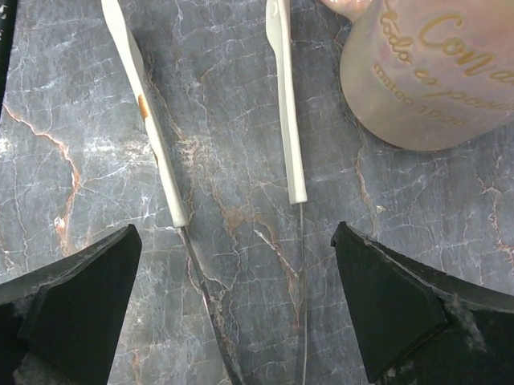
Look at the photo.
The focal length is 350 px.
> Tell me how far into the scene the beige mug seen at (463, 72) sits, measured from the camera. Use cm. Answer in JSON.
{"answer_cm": 10.9}
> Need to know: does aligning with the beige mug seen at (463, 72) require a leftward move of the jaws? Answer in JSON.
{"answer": false}
